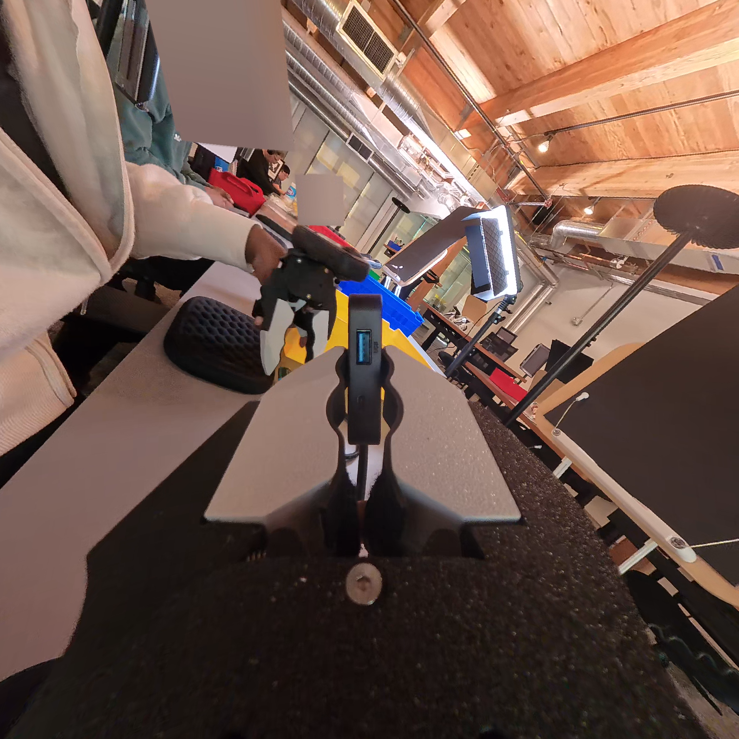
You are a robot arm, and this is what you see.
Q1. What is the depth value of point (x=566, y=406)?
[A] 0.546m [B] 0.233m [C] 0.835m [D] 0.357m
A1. A

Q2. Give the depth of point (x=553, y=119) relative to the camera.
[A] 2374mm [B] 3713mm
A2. B

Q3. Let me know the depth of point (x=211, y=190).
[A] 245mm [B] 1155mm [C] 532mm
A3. B

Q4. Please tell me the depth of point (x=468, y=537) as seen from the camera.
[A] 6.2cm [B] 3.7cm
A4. A

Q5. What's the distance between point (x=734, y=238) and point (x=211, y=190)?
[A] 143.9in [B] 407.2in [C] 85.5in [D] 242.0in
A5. C

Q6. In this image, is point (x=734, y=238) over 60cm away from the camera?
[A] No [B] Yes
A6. B

